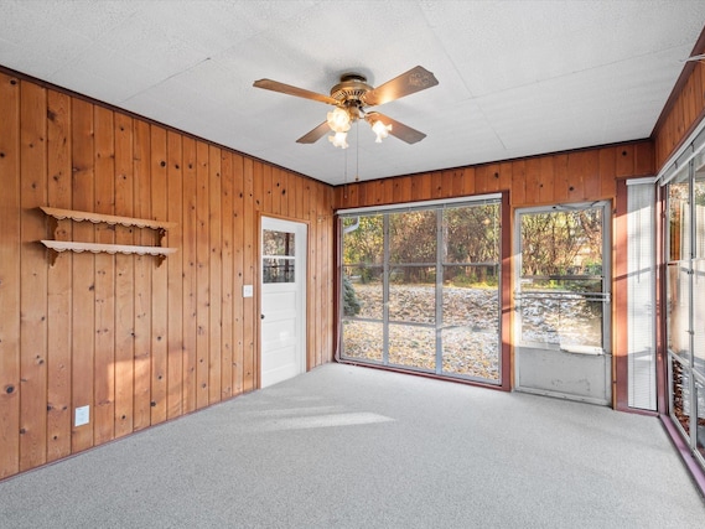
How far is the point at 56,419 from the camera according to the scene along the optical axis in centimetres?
243

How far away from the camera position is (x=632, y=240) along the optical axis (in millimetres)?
3221

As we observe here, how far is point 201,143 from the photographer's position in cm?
333

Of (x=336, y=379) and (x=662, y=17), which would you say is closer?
(x=662, y=17)

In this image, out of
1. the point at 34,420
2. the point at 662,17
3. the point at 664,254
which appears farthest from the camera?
the point at 664,254

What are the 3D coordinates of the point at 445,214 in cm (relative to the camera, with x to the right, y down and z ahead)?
(113, -60, 425)

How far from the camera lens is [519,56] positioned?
1.97 metres

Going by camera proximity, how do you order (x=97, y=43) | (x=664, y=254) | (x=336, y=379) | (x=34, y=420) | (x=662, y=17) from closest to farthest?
(x=662, y=17), (x=97, y=43), (x=34, y=420), (x=664, y=254), (x=336, y=379)

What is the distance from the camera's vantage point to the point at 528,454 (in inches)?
98.1

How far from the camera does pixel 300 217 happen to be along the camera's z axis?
176 inches

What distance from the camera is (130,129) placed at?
282 centimetres

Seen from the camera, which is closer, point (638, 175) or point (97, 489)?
point (97, 489)

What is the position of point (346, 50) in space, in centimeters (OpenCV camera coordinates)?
(-3, -117, 194)

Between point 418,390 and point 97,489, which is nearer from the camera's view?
point 97,489

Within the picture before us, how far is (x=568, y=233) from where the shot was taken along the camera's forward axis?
356 cm

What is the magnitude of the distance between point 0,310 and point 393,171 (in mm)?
3618

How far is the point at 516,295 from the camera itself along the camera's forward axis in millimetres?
3770

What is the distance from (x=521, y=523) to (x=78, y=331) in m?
3.01

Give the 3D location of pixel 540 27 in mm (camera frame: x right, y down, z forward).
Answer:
(943, -1182, 1737)

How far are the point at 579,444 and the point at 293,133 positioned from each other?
341cm

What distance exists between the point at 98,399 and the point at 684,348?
434 cm

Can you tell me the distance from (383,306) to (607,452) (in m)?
2.75

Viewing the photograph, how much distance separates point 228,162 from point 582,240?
3648 mm
